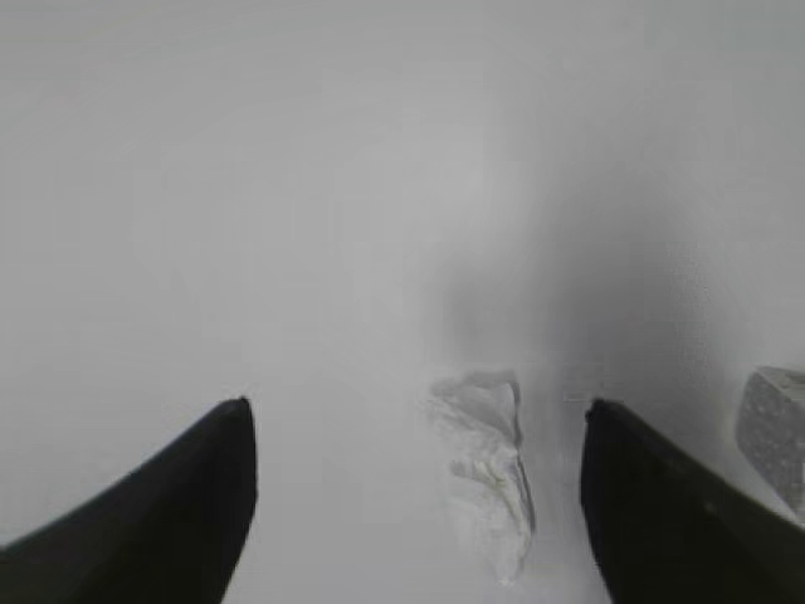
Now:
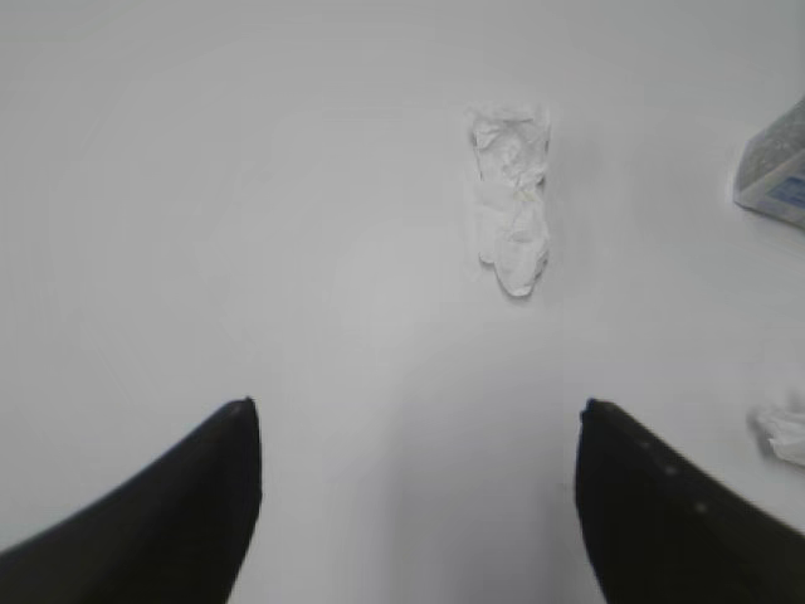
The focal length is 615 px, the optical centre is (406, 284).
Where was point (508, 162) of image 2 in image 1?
[474, 448]
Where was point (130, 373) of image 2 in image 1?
out of view
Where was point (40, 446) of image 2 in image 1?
out of view
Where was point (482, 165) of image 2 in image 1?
[447, 446]
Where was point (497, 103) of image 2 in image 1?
[455, 359]
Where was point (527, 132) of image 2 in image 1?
[490, 415]
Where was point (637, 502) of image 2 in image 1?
on the gripper
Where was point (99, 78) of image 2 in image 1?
[52, 371]
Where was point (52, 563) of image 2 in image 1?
on the gripper
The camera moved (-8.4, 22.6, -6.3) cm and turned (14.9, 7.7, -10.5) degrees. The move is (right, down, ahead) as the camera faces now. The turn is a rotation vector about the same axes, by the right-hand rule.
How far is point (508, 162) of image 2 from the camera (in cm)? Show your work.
In image 1: (474, 448)
Lens distortion: small
With the camera's turn undone = (474, 448) rotated by (-14.9, -7.7, 10.5) degrees = (344, 638)
Parallax in y = 638 - 162 = 476 px
Pixels from centre = 638 - 284 = 354 px
Depth = (focal length · move down - pixels from centre · move ahead) / parallax = (615 · 22.6 - 354 · (-6.3)) / 476 = (13899 - (-2230.2)) / 476 = 16129.2 / 476 = 33.9 cm
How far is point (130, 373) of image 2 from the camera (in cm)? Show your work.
In image 1: out of view, so can't triangulate
Depth by eye ≈ 34.7 cm
